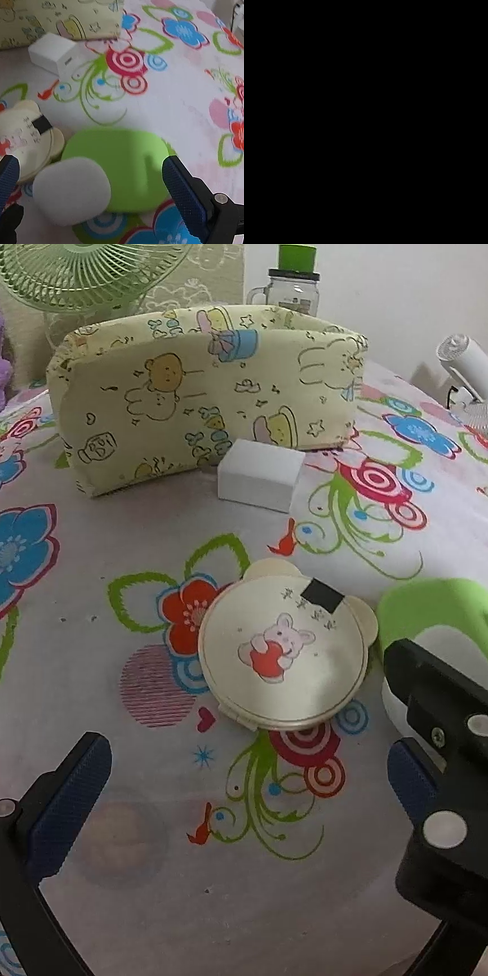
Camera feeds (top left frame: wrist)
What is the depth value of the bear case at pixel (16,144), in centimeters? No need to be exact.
~15 cm
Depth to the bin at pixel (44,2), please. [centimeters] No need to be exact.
~17 cm
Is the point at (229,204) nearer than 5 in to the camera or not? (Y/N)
Y
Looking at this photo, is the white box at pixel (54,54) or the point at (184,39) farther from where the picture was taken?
The point at (184,39)
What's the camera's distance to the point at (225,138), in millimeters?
~189 mm
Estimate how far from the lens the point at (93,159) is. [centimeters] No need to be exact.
~16 cm
